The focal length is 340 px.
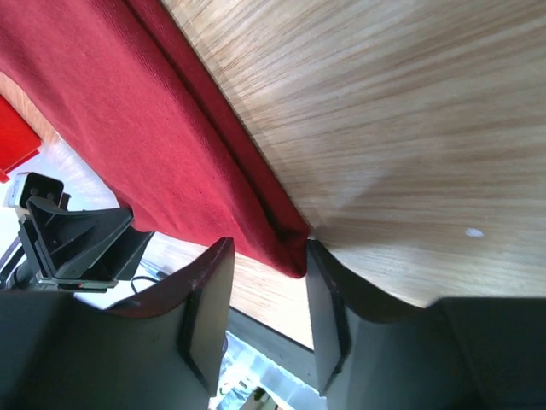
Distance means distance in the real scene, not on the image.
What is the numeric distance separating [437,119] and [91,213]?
309 millimetres

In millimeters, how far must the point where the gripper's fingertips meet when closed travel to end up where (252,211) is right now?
22

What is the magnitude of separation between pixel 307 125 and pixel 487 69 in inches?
1.99

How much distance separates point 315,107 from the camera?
0.095 meters

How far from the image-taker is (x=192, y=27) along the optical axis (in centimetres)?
10.6

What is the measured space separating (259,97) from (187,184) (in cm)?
8.4

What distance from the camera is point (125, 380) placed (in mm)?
51

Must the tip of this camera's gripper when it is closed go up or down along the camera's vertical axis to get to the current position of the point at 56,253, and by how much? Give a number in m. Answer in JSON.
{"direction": "down", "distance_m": 0.025}

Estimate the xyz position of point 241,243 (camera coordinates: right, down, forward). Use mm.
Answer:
(-17, 20, 174)

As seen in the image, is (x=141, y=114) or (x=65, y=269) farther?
(x=65, y=269)

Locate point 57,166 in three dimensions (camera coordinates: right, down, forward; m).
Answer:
(-0.383, -0.066, 0.584)

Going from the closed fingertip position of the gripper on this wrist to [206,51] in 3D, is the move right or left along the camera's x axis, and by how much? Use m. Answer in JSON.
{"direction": "left", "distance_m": 0.019}

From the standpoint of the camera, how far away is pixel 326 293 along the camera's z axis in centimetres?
9.4

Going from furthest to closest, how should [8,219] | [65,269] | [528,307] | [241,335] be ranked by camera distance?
[8,219] → [241,335] → [65,269] → [528,307]

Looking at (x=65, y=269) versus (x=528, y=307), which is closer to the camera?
(x=528, y=307)

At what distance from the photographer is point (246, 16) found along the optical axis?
88 mm

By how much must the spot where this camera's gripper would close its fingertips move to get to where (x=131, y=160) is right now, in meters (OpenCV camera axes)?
(-0.082, -0.044, 0.049)

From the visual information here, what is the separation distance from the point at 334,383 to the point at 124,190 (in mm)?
220

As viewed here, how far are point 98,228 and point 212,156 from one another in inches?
8.71

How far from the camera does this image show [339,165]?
104mm

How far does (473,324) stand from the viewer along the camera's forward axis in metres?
0.033

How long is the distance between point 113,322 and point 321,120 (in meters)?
0.075

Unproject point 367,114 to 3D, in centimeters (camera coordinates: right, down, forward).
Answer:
(2.4, -2.3, 8.5)

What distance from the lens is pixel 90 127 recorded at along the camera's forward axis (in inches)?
8.16

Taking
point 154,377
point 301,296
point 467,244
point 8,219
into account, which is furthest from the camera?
point 8,219

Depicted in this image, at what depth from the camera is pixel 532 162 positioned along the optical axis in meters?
0.066

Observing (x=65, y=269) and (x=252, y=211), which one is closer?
(x=252, y=211)
